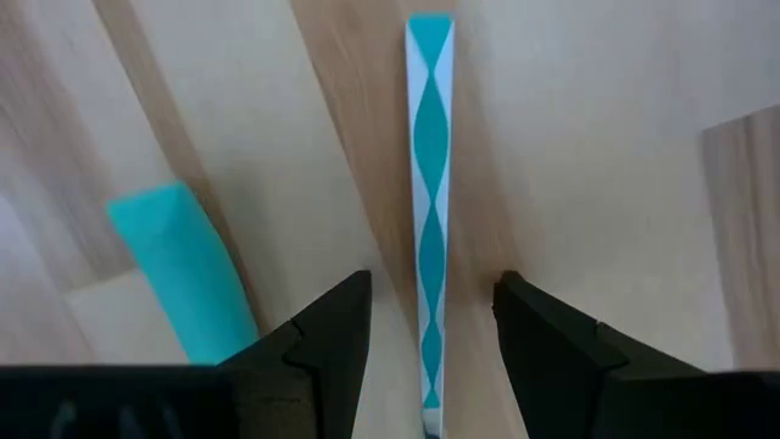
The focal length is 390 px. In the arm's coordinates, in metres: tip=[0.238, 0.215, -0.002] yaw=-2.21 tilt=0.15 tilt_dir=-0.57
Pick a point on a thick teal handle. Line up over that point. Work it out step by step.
Thick teal handle: at (183, 274)
Going straight down, the gripper lands at: (432, 290)
Gap right in the picture ≈ -0.062 m
Gap up in the picture ≈ 0.008 m
Picture right, in the arm's axes = (cos(yaw), sin(yaw)) = (cos(-2.21), sin(-2.21)) = (-0.597, -0.803)
Picture up, in the arm's axes = (-sin(yaw), cos(yaw)) = (0.803, -0.597)
Move = gap right * picture right + gap up * picture up = -0.062 * (-0.597, -0.803) + 0.008 * (0.803, -0.597) = (0.043, 0.045) m
Target = tip + move = (0.238, 0.215) + (0.043, 0.045) = (0.281, 0.260) m
Distance to move = sqrt(0.043^2 + 0.045^2) = 0.062 m
Lined up before the move (within 0.02 m)? 0.062 >= 0.02, so no
